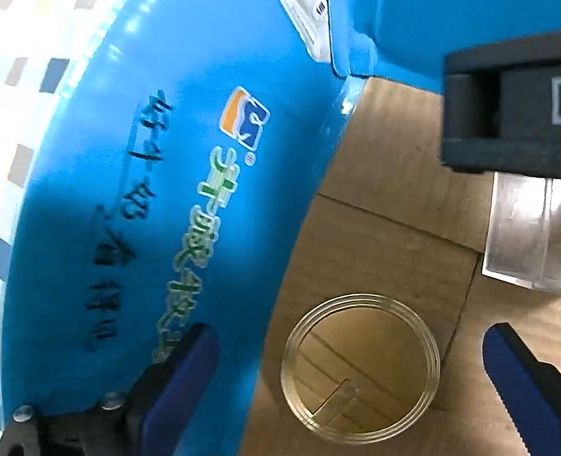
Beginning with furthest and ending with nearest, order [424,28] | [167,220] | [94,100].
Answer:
[424,28]
[167,220]
[94,100]

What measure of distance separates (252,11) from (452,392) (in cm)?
17.9

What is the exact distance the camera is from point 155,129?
0.089 m

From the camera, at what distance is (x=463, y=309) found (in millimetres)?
146

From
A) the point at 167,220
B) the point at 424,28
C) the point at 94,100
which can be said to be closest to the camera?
the point at 94,100

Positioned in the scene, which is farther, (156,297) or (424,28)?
(424,28)

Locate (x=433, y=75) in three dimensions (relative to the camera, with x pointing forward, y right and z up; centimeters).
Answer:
(14.8, 7.1, 7.4)

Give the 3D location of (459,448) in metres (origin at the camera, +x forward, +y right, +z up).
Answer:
(0.136, 0.084, -0.112)

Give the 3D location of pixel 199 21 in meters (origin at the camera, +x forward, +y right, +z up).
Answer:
(0.086, -0.025, 0.057)

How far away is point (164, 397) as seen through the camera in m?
0.078

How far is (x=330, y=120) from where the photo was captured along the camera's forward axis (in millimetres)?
157

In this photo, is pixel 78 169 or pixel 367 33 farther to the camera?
pixel 367 33

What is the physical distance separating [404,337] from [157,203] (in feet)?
0.324

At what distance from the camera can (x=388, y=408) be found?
0.398 ft

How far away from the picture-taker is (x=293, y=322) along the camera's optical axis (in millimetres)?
160

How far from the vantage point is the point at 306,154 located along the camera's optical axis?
0.150 meters

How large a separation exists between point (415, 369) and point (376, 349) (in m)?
0.018

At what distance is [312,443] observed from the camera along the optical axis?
0.151 m

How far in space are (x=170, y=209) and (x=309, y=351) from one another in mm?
73

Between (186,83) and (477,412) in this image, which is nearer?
(186,83)

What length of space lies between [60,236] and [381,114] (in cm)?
14.2

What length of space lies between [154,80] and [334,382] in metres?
0.118

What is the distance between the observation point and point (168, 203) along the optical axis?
0.100 m
